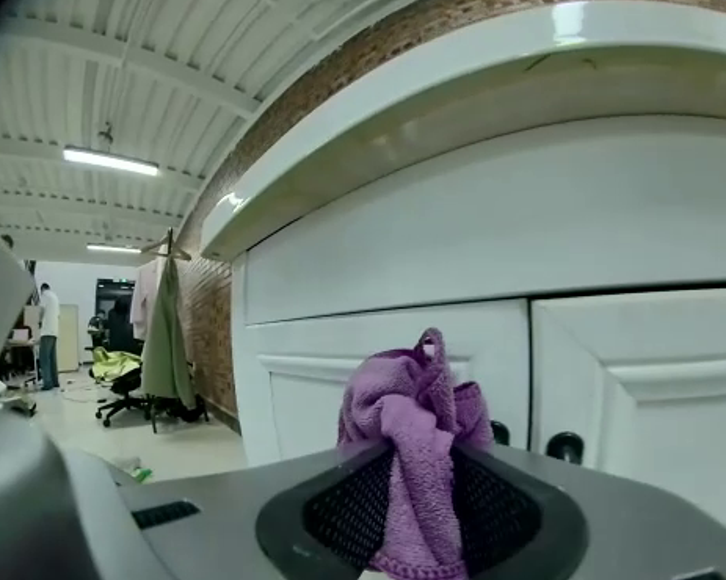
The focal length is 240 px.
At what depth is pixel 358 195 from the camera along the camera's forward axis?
173 mm

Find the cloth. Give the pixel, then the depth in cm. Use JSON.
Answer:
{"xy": [416, 461], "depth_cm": 7.5}

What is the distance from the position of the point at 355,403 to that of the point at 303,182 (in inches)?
5.92

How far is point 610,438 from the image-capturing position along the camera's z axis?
0.05m

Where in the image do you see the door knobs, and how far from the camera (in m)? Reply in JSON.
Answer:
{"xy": [563, 447], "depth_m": 0.065}

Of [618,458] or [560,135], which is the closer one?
[618,458]

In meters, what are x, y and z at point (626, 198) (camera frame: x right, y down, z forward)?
(0.112, -0.047, 0.063)

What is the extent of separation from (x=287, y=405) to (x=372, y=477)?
0.17 metres

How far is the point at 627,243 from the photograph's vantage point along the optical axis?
0.06 metres

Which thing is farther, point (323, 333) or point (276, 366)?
point (276, 366)

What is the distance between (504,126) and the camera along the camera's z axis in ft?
0.33

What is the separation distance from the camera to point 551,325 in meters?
0.08

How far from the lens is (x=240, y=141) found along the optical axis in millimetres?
2046

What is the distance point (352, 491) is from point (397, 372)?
0.06 metres

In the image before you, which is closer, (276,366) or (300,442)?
(300,442)

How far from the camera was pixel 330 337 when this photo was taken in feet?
0.58

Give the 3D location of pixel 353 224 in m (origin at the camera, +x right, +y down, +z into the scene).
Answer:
(-0.007, -0.046, 0.172)

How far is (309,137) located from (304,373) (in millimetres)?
175

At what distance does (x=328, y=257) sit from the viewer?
0.19m
